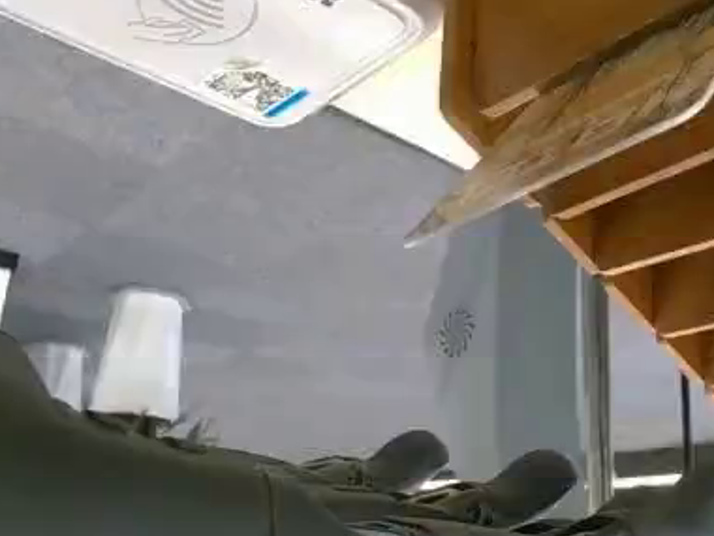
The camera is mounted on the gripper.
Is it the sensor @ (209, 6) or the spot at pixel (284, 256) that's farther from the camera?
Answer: spot at pixel (284, 256)
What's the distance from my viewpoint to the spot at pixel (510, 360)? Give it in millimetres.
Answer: 1324
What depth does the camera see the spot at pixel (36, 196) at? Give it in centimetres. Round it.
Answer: 238
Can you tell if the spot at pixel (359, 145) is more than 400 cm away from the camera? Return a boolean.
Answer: False
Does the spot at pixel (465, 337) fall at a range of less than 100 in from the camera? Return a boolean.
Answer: True
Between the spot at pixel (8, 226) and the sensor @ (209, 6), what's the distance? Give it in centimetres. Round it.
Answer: 258
